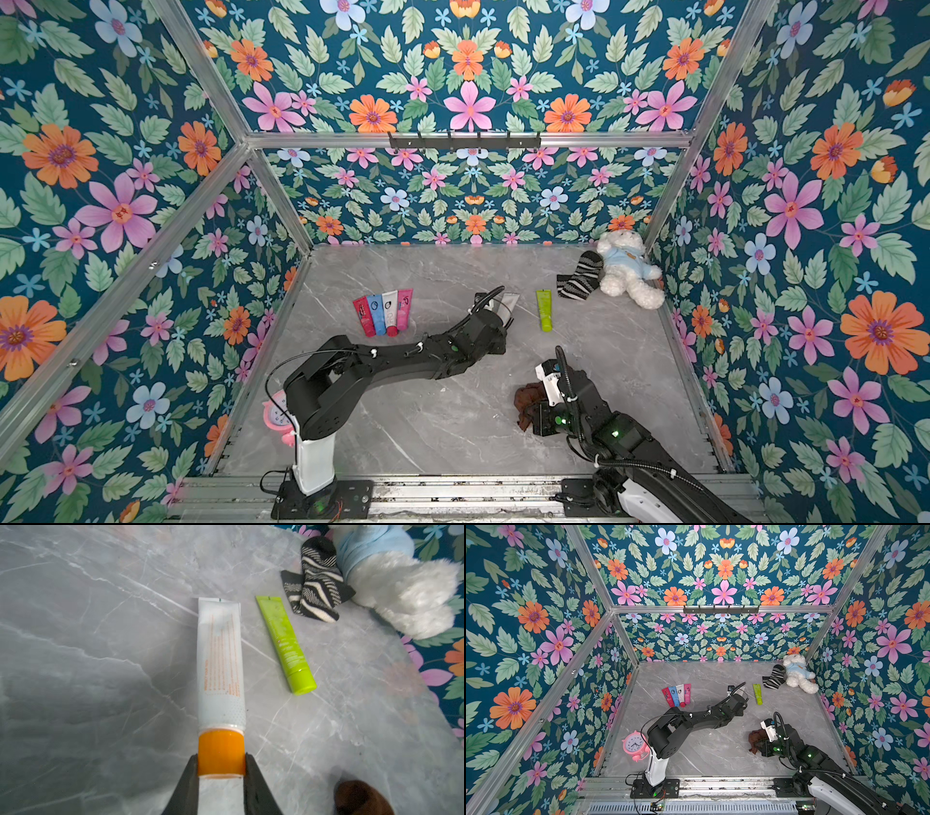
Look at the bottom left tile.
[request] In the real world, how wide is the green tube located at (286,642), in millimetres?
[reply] 33 mm
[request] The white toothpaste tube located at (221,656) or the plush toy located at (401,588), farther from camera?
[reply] The plush toy
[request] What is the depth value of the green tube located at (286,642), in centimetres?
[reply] 21.6 cm
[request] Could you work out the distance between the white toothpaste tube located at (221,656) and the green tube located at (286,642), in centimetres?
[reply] 13.2 cm
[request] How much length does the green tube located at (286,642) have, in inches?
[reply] 5.9 in
